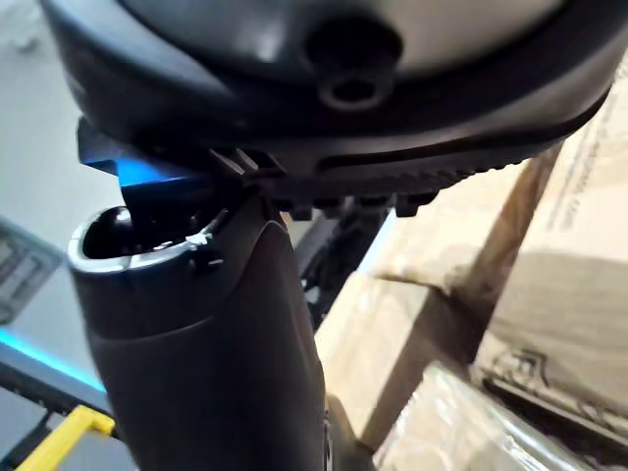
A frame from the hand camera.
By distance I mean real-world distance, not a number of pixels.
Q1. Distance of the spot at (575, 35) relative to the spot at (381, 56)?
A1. about 0.031 m

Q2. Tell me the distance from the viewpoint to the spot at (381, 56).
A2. about 0.046 m

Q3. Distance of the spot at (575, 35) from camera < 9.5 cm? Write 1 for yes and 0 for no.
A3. 1

